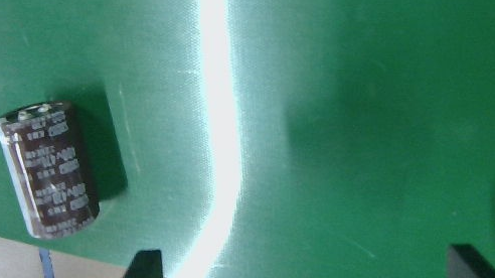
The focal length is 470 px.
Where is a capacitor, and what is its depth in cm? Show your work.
Position in the image: (41, 142)
Opposite edges: (31, 104), (71, 233)
Apparent size = sqrt((71 - 31)**2 + (233 - 104)**2) = 135 px
Actual size ~ 5.8 cm
Distance from the camera = focal length * actual size / apparent size = 470 * 5.8 / 135 = 20.2 cm
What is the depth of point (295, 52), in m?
0.163
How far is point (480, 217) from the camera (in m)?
0.158
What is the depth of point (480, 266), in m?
0.128
